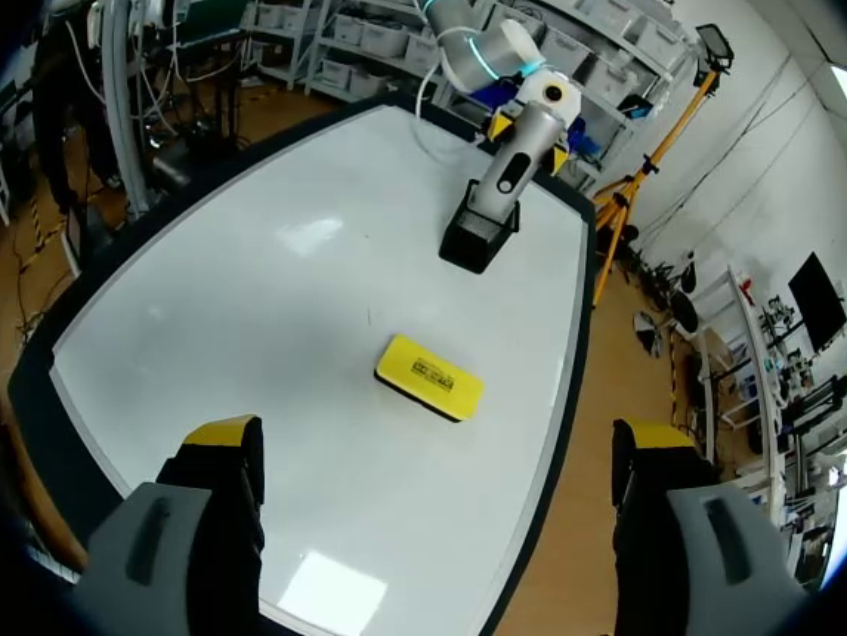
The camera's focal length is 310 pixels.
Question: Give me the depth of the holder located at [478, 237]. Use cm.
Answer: ~40.3 centimeters

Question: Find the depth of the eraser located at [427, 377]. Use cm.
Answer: ~30.6 centimeters

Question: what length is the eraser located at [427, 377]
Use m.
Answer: ~0.111 meters

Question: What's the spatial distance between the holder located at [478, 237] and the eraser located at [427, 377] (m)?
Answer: ~0.195 meters

